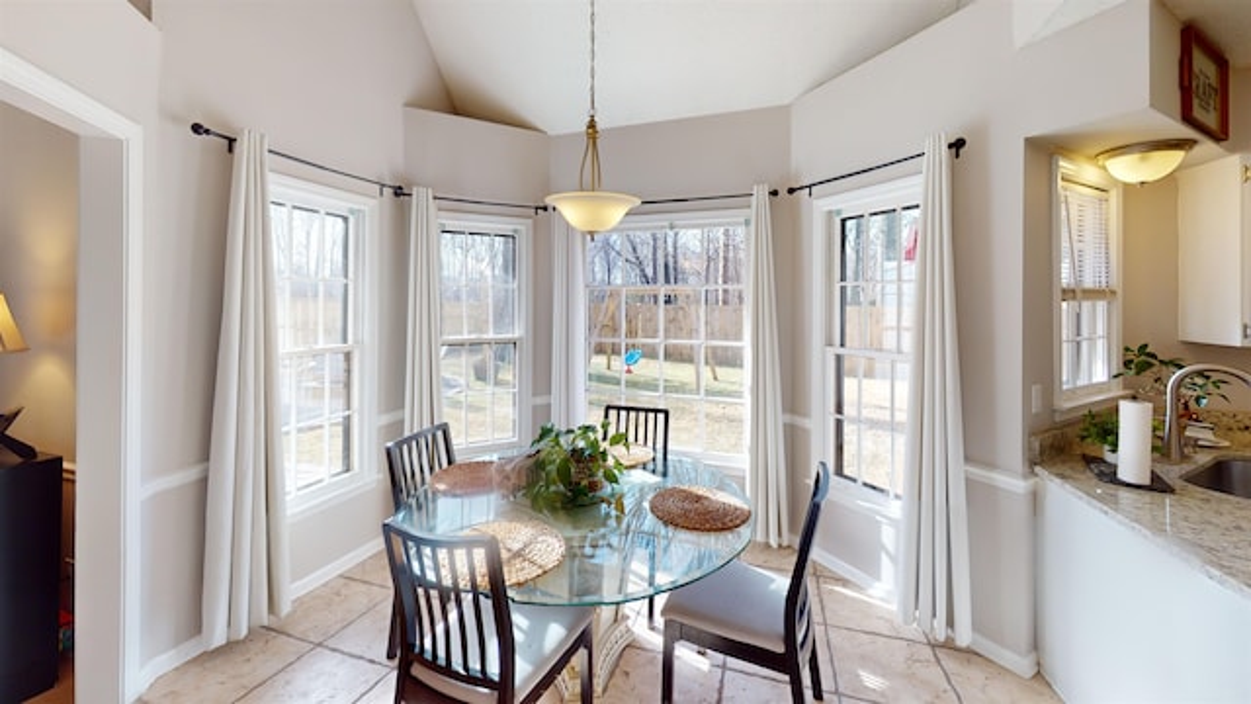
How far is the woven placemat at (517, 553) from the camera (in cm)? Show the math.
Endpoints: (476, 553), (565, 553)
Real size ≈ 30.5 cm
Size in pixels = 565 - 476 = 89 px
Focal length ≈ 530 px
Distance = focal length · real size / size in pixels = 530 · 30.5 / 89 = 181.6 cm
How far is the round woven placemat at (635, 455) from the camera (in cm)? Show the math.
Endpoints: (612, 455), (654, 453)
Real size ≈ 21.2 cm
Size in pixels = √((654 - 612)² + (455 - 453)²) = 42 px
Distance = focal length · real size / size in pixels = 530 · 21.2 / 42 = 267.5 cm
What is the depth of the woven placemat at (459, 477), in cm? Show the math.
Endpoints: (430, 479), (495, 476)
Real size ≈ 29.5 cm
Size in pixels = √((495 - 430)² + (479 - 476)²) = 65 px
Distance = focal length · real size / size in pixels = 530 · 29.5 / 65 = 240.5 cm
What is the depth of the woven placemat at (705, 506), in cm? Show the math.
Endpoints: (648, 503), (751, 516)
Real size ≈ 40.9 cm
Size in pixels = √((751 - 648)² + (516 - 503)²) = 104 px
Distance = focal length · real size / size in pixels = 530 · 40.9 / 104 = 208.4 cm
